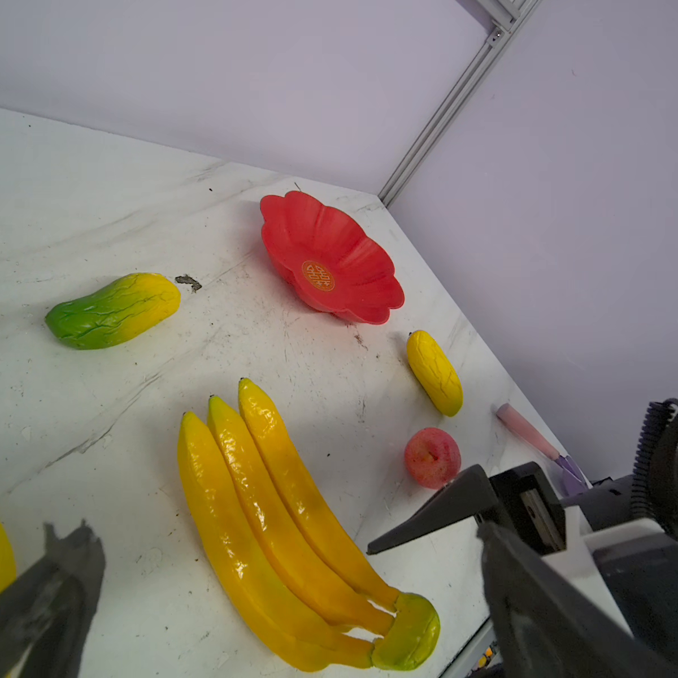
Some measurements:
**Question:** Two claims: the apple is to the left of the green-yellow mango-like fruit seen at (98,321), or the apple is to the right of the green-yellow mango-like fruit seen at (98,321), from the camera's view. Which direction appears in the false claim: right or left?
**Answer:** left

**Question:** Sweeping across the picture rightward, which of the green-yellow mango-like fruit seen at (98,321) or the apple gets touched first?
**Answer:** the green-yellow mango-like fruit

